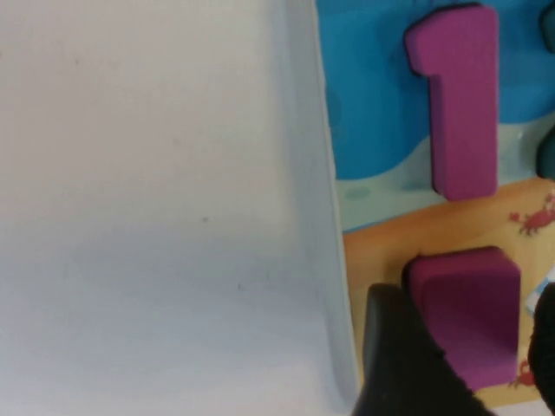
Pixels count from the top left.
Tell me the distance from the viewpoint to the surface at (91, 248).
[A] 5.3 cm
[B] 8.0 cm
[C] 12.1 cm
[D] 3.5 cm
C
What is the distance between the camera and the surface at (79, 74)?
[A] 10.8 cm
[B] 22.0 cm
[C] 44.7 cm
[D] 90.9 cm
A
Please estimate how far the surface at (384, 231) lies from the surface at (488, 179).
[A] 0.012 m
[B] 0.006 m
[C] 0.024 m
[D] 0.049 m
C
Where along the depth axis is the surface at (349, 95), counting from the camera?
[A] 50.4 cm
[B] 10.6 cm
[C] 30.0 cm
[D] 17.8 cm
B
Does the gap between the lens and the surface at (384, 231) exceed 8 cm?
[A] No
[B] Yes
B
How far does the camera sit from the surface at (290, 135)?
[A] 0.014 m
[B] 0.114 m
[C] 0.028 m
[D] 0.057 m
B
